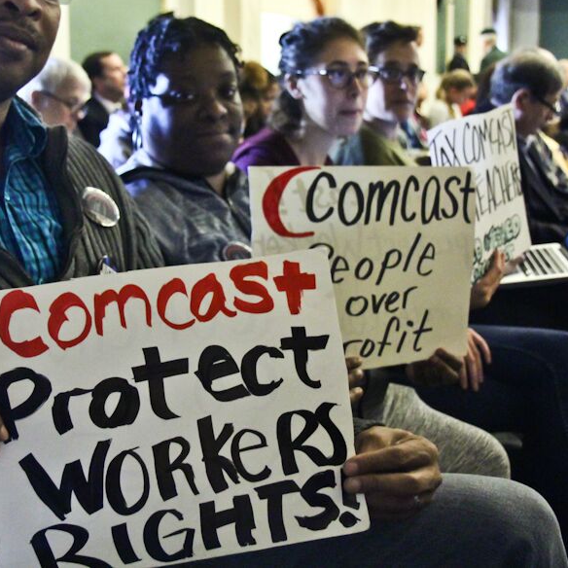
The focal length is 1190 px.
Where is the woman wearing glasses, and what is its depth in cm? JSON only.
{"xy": [496, 353], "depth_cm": 232.9}
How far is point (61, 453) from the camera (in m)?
1.41
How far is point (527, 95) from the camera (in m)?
3.27
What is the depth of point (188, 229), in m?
2.11
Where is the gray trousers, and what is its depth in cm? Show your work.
Pixel: (443, 434)
Opposite edges: (383, 400), (511, 474)
Apparent size = √((511 - 383)² + (474 - 400)²) = 148 px
Actual size ≈ 25.7 cm
Depth = focal length · actual size / apparent size = 1190 · 25.7 / 148 = 206.6 cm
